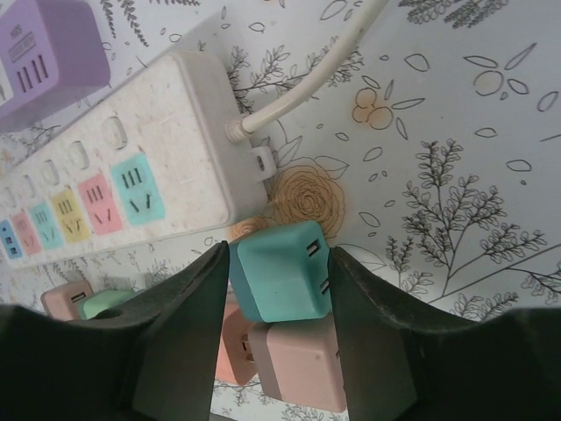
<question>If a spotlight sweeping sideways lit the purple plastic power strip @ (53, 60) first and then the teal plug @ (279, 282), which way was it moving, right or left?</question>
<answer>right</answer>
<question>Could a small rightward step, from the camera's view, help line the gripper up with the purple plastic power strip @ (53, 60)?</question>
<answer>no</answer>
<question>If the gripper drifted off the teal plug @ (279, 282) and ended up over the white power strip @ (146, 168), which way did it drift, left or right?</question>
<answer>left</answer>
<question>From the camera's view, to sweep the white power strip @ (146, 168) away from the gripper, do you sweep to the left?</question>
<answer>yes</answer>
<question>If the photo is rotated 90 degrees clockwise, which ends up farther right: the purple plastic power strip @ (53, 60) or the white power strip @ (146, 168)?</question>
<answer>the purple plastic power strip</answer>
